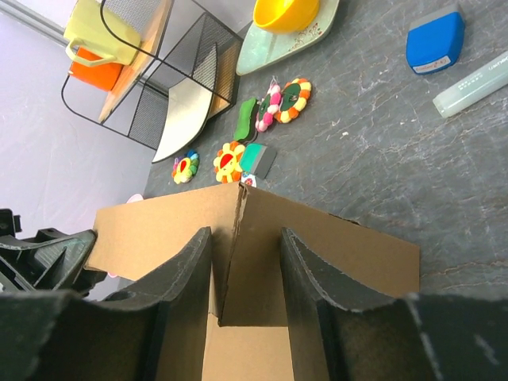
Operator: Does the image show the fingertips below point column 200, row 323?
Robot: no
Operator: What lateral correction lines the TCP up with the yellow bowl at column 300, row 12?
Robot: right by 7 cm
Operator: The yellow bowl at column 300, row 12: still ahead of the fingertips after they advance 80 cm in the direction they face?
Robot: no
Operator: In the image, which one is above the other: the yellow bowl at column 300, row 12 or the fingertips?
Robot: the yellow bowl at column 300, row 12
